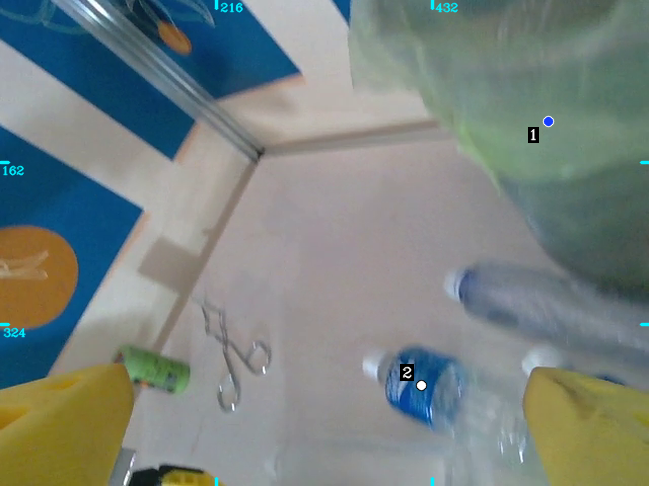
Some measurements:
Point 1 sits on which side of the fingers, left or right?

Right

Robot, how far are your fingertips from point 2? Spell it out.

Ten inches

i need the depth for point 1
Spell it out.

Six inches

